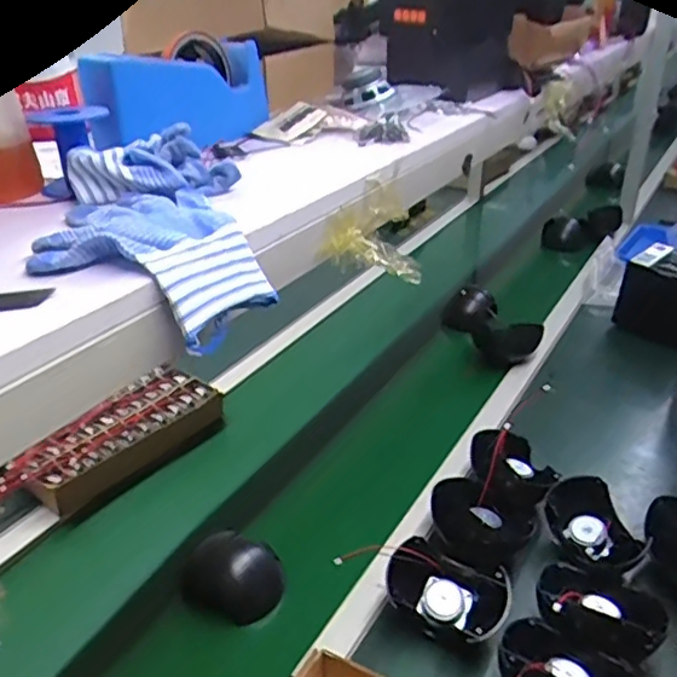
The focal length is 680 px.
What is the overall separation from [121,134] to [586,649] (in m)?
0.678

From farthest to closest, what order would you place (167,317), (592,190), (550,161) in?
(550,161)
(592,190)
(167,317)

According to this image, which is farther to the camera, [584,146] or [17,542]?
[584,146]

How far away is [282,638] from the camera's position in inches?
32.12

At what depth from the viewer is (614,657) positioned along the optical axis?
26.63 inches

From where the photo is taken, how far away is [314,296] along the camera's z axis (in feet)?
3.965

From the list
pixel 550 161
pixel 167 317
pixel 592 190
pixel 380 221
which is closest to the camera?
pixel 167 317

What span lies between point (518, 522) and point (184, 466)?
515 millimetres

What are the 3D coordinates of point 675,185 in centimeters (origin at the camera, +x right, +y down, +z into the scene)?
(105.7, -48.0, 212.2)

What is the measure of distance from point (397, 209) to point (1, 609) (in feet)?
2.224

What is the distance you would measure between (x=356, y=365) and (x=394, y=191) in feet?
2.376

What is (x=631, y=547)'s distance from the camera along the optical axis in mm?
793

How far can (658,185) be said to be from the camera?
207.6cm

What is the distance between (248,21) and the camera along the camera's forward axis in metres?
0.751

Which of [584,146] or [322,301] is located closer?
[322,301]

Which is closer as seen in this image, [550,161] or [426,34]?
[426,34]

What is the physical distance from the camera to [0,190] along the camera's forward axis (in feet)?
1.775

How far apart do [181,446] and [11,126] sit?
62.9 cm

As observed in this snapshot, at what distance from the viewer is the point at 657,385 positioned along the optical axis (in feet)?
4.059

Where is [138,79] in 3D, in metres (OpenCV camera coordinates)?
(-0.183, -0.238, 0.619)

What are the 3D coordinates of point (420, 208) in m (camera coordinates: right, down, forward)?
(0.235, -0.374, 1.943)

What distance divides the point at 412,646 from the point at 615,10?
52.84 inches

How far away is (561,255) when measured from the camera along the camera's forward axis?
1694 millimetres
